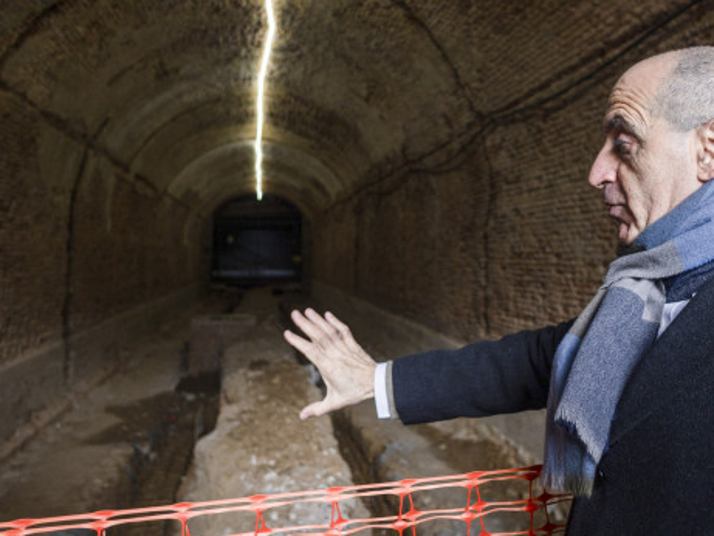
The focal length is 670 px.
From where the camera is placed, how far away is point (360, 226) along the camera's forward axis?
18.2 metres

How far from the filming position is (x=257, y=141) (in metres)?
19.0

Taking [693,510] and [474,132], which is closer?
[693,510]

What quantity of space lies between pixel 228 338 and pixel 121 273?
3.06 meters

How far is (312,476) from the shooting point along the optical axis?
21.8 feet

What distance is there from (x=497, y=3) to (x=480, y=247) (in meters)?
3.58

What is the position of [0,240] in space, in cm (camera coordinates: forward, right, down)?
(826, -404, -35)

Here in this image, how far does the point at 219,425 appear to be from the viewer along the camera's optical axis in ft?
26.5

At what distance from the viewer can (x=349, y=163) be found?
54.8ft

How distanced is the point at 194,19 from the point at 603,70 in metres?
5.65

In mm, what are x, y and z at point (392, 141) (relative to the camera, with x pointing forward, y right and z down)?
(12414, 696, -2388)

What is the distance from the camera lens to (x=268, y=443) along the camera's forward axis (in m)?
7.26

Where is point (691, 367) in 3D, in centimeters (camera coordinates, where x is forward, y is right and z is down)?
(121, 63, 19)

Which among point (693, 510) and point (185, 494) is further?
point (185, 494)

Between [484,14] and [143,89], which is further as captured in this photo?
[143,89]

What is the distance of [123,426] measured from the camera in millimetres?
9699

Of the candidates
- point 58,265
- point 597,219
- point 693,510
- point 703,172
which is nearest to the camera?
point 693,510

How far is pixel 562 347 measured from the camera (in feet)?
4.98

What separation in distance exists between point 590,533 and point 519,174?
6614mm

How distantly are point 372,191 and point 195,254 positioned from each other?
504 inches

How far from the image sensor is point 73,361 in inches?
437

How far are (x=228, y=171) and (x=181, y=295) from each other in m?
4.40

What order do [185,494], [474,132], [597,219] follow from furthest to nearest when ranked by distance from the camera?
[474,132] → [185,494] → [597,219]
